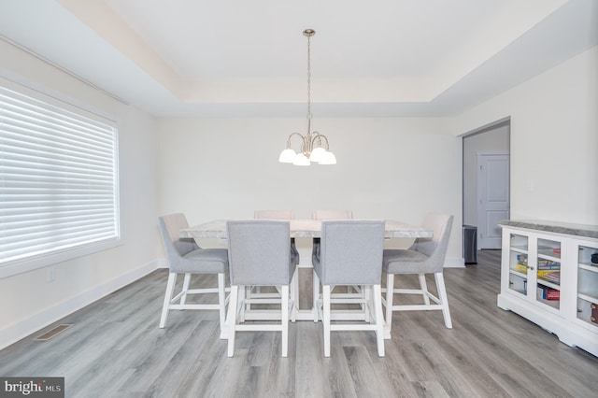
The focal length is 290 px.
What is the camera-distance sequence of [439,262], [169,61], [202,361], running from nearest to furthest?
[202,361] < [439,262] < [169,61]

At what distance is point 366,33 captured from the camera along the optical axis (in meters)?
2.57

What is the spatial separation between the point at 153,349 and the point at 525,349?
2.63 meters

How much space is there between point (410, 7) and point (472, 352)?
101 inches

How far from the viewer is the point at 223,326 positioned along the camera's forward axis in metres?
2.26

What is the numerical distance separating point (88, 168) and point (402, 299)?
355cm

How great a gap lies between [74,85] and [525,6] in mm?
3862

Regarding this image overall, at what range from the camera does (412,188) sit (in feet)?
14.4

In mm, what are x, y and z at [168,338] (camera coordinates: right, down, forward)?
(-1003, 1075, 2230)

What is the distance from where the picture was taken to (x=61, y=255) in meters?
2.62

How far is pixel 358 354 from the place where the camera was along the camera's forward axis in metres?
2.00

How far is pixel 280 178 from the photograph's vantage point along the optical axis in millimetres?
4398

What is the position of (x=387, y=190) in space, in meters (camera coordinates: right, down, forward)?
(1.34, -0.13, 4.40)

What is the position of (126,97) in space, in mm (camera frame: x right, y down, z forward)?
(-2055, -1209, 3457)

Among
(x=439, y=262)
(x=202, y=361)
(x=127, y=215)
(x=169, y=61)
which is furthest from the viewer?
(x=127, y=215)

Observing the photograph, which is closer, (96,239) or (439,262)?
(439,262)

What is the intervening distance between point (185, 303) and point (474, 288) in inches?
128

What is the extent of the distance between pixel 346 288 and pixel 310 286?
1.45ft

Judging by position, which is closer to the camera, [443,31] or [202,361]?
[202,361]

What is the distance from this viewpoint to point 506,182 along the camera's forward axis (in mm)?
5613

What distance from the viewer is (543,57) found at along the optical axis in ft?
7.94

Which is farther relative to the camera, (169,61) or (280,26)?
(169,61)

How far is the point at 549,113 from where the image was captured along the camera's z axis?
2637 mm
